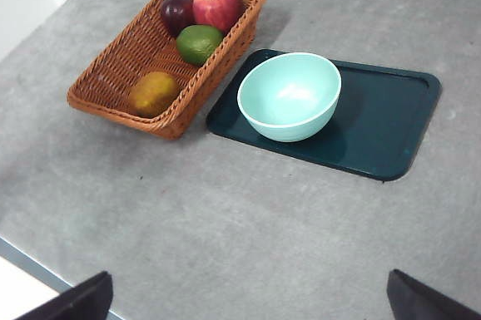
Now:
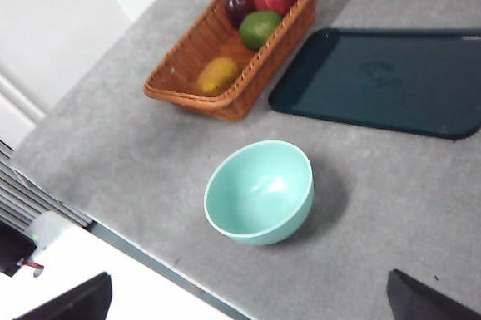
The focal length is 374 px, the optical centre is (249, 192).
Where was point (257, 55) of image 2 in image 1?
[196, 75]
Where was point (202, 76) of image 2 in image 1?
[135, 90]
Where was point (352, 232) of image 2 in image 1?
[289, 270]
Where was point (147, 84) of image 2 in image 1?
[72, 93]
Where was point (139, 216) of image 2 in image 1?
[61, 242]
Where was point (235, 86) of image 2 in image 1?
[171, 107]
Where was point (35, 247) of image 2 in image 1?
out of view
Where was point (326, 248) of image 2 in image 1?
[263, 287]
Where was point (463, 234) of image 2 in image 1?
hidden
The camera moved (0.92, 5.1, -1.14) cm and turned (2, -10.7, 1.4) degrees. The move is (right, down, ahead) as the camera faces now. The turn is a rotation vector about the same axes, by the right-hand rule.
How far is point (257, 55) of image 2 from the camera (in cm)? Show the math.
In image 1: (196, 75)
Lens distortion: small
Corrected for the turn = (196, 75) rotated by (-2, 10.7, -1.4) degrees = (264, 91)
Disparity in y = 91 - 55 = 36 px
Pixels from centre = 91 - 192 = -101 px
Depth = (focal length × move down - pixels from centre × move ahead) / disparity = (374 × 5.1 - (-101) × (-1.14)) / 36 = (1907.4 - 115.14) / 36 = 1792.26 / 36 = 49.8 cm
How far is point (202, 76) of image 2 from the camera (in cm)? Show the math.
In image 1: (135, 90)
Lens distortion: small
Corrected for the turn = (135, 90) rotated by (-2, 10.7, -1.4) degrees = (207, 109)
Disparity in y = 109 - 76 = 33 px
Pixels from centre = 109 - 192 = -83 px
Depth = (focal length × move down - pixels from centre × move ahead) / disparity = (374 × 5.1 - (-83) × (-1.14)) / 33 = (1907.4 - 94.62) / 33 = 1812.78 / 33 = 54.9 cm
